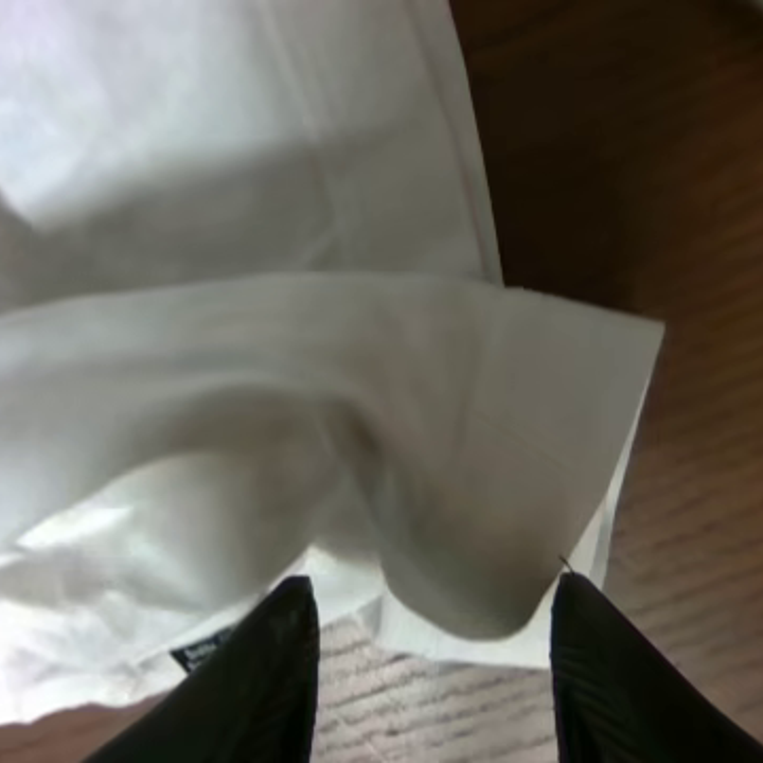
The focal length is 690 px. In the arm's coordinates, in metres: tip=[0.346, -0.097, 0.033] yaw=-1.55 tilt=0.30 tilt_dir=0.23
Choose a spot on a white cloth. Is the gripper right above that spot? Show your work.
White cloth: pixel (102, 427)
Spot straight below the gripper: (446, 526)
Offset right in the picture ≈ -0.069 m
Offset up in the picture ≈ 0.018 m
Picture right, in the arm's axes = (cos(yaw), sin(yaw)) = (cos(-1.55), sin(-1.55)) = (0.021, -1.000)
Picture up, in the arm's axes = (-sin(yaw), cos(yaw)) = (1.000, 0.021)
Move = offset right · picture right + offset up · picture up = -0.069 · (0.021, -1.000) + 0.018 · (1.000, 0.021) = (0.017, 0.069) m
Target = tip + move = (0.346, -0.097) + (0.017, 0.069) = (0.363, -0.028) m
Distance to move = √(0.017² + 0.069²) = 0.071 m
Lined up (within 0.02 m)? 0.071 ≥ 0.02, so no
